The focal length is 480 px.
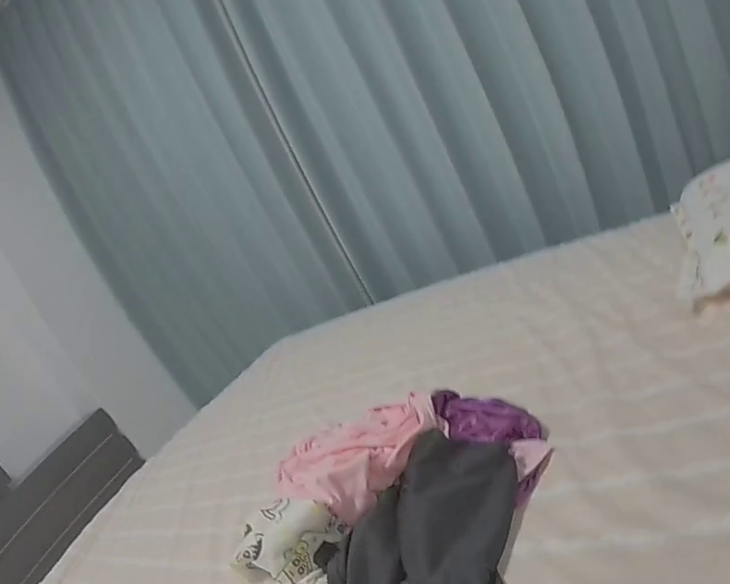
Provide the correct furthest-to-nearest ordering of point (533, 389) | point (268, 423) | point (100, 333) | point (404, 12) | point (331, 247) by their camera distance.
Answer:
point (100, 333)
point (331, 247)
point (404, 12)
point (268, 423)
point (533, 389)

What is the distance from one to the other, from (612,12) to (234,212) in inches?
67.03

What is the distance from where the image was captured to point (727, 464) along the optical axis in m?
0.34

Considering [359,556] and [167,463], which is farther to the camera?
[167,463]

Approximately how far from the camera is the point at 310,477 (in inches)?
22.03

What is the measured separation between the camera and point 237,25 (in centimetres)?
192.9

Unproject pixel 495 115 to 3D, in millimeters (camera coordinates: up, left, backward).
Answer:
(613, -410, -1617)

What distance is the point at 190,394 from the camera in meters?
3.11

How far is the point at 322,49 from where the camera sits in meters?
1.81

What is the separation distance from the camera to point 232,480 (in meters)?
0.97

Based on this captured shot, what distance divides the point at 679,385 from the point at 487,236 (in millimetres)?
1345

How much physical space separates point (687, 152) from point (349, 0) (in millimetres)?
1266

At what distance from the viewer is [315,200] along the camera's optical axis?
2.08m

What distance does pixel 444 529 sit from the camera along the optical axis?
1.424 ft

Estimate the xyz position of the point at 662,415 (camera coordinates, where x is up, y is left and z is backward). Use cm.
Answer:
(-12.7, -32.9, -45.4)

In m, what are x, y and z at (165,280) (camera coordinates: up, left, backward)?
(0.096, 1.093, -2.729)

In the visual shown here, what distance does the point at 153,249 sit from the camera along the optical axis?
266.8 centimetres

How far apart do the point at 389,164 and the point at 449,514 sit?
158.2 centimetres

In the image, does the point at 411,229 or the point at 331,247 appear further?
the point at 331,247

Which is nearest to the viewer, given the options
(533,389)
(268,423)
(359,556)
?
(359,556)

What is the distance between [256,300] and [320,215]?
2.032 ft

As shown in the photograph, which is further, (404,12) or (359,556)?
(404,12)

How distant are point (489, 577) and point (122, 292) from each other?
120.17 inches
